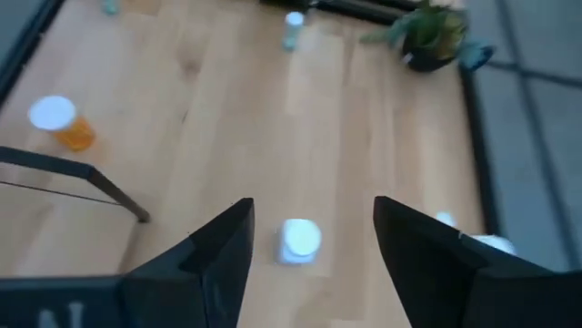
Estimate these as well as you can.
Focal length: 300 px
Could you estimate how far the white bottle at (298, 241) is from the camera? 0.318 m
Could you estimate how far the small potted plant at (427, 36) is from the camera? 0.503 m
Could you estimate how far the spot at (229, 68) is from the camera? 0.486 m
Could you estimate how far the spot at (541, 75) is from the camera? 1.943 m
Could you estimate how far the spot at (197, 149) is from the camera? 0.424 m
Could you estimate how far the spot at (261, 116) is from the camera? 0.465 m
